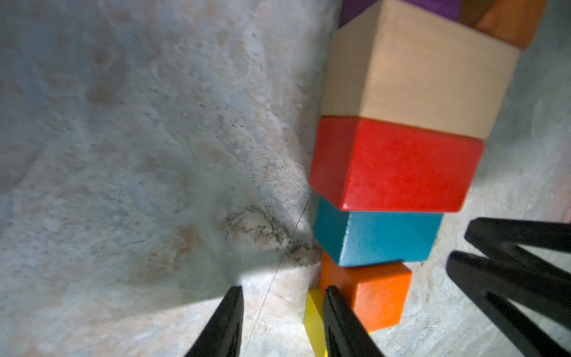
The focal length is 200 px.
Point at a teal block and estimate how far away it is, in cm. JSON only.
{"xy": [361, 238], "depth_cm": 8.0}
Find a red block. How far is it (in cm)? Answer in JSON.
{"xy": [383, 166], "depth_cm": 6.8}
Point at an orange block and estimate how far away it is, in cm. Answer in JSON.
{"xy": [373, 286], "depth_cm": 8.2}
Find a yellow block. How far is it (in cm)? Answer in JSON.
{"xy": [314, 306], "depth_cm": 10.6}
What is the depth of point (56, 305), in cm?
8.0
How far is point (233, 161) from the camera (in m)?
0.083
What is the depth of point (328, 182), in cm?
7.6
